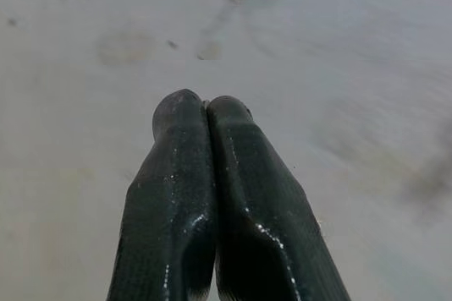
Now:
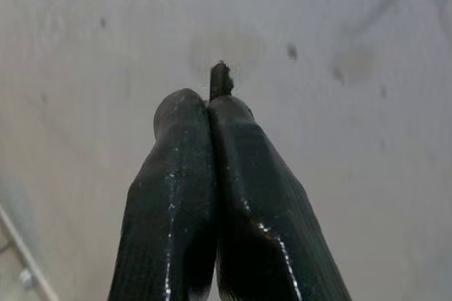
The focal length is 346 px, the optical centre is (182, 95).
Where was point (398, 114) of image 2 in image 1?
[232, 79]
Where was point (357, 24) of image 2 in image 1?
[208, 27]
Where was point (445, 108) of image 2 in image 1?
[253, 73]
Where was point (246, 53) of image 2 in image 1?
[141, 46]
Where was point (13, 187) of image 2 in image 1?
out of view
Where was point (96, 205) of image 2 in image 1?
[3, 192]
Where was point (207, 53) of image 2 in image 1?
[112, 47]
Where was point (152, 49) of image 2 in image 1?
[64, 44]
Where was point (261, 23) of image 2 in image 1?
[151, 25]
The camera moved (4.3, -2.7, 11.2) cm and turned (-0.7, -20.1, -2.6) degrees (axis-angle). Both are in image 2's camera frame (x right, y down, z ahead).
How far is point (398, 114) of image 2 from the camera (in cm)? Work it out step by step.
Same point in image 1: (232, 79)
Lens distortion: small
With the camera's turn undone = (232, 79) rotated by (0.7, 20.1, 2.6) degrees = (369, 78)
Shift in y = 78 - 114 = -36 px
Pixels from centre = 78 - 95 = -17 px
Depth = (focal length · move down - pixels from centre · move ahead) / shift = (346 · (-2.7) - (-17) · 11.2) / (-36) = (-934.2 - (-190.4)) / (-36) = -743.8 / (-36) = 20.7 cm
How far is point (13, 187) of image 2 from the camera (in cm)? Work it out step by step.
Same point in image 1: out of view, so can't triangulate
Depth by eye ≈ 92.1 cm
